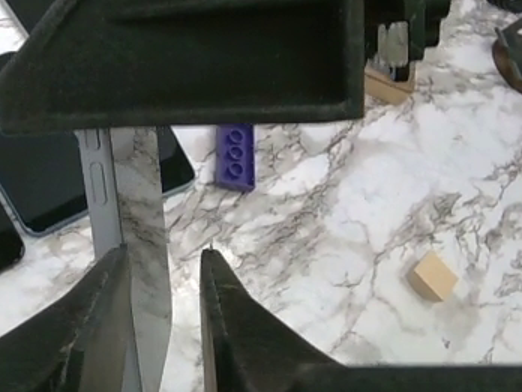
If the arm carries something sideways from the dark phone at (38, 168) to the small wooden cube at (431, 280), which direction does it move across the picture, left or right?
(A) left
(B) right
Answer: (B) right
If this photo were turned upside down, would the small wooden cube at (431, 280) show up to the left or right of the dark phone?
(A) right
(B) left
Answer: (B) left
